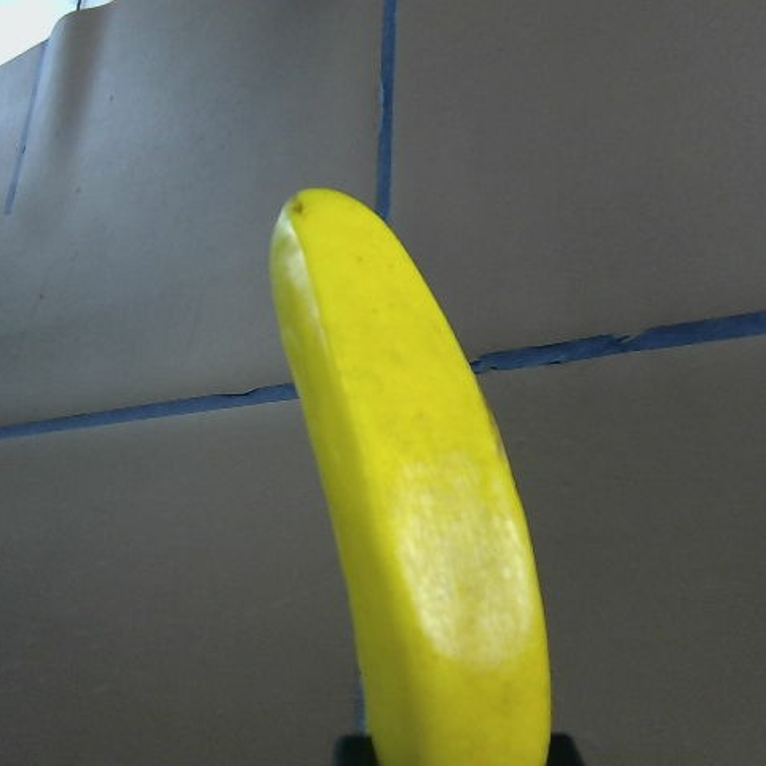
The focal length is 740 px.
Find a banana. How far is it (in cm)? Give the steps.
Location: (433, 538)
Endpoints: (327, 499), (505, 459)
Apparent size = √((505 - 327)² + (499 - 459)²) = 182 px
True size ≈ 3.1 cm
Depth = focal length · true size / apparent size = 740 · 3.1 / 182 = 12.6 cm
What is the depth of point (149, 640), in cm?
42.6
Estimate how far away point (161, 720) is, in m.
0.404
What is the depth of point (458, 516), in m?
0.119
